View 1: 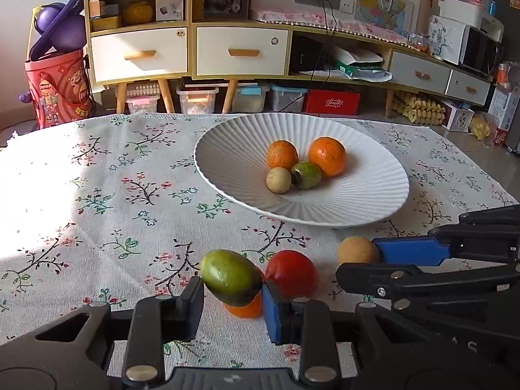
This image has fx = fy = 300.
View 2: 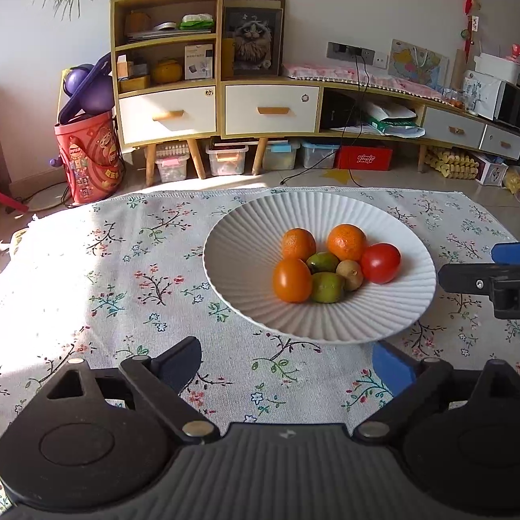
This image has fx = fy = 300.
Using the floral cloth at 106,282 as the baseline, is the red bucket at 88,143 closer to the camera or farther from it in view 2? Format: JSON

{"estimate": "farther"}

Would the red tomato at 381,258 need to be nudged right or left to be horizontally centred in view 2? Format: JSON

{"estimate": "left"}

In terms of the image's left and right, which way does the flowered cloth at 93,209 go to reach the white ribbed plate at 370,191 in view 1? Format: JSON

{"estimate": "right"}

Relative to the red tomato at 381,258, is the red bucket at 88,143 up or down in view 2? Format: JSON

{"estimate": "up"}

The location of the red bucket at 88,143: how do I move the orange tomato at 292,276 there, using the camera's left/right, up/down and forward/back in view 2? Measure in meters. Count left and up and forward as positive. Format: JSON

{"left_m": 0.767, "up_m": 0.501, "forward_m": 0.636}

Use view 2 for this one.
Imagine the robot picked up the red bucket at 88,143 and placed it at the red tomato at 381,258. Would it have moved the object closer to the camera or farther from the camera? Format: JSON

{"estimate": "closer"}

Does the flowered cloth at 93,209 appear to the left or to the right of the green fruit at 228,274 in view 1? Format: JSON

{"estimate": "left"}

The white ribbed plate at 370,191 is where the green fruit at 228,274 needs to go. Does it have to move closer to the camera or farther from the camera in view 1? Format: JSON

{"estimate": "farther"}

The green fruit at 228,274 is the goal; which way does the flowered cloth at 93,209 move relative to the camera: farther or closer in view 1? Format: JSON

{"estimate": "closer"}

